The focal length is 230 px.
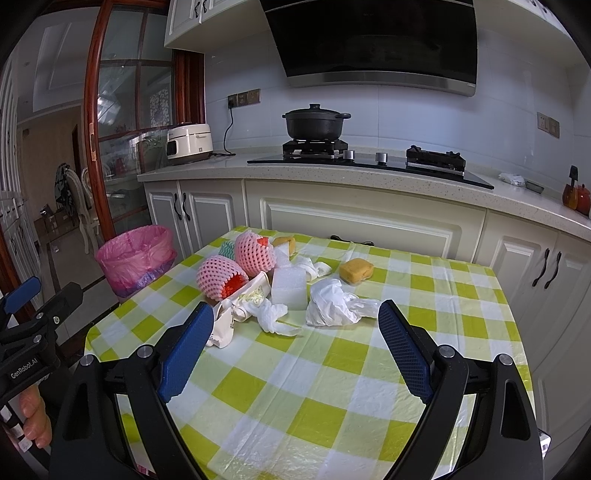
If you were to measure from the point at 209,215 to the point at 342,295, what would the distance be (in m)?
0.72

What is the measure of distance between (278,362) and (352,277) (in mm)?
221

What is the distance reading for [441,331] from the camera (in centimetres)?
31.3

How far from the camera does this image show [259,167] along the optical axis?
661mm

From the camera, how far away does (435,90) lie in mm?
753

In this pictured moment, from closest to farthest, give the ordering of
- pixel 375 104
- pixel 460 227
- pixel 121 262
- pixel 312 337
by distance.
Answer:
pixel 312 337
pixel 121 262
pixel 460 227
pixel 375 104

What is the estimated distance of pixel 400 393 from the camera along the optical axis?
229mm

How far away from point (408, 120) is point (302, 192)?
2.304ft

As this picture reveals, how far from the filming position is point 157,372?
0.200 ft

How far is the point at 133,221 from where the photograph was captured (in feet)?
3.95

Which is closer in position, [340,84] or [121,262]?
[121,262]

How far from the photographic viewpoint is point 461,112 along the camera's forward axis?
73.7cm

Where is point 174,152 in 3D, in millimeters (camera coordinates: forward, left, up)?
(1091, 677, 489)

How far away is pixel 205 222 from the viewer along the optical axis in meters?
0.92

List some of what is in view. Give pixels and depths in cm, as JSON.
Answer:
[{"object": "crumpled paper wrapper", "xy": [224, 326], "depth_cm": 31.1}, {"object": "white foam block", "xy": [289, 287], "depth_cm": 38.3}, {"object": "pink liner", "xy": [136, 257], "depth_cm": 44.4}, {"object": "green-checked table", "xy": [332, 371], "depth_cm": 27.7}, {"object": "yellow sponge", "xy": [355, 271], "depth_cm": 44.3}]

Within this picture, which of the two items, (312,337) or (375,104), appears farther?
(375,104)

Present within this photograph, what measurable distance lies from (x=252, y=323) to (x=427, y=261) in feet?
1.47

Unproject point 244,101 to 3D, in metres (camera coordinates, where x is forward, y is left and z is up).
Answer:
(1.212, 0.314, 0.854)
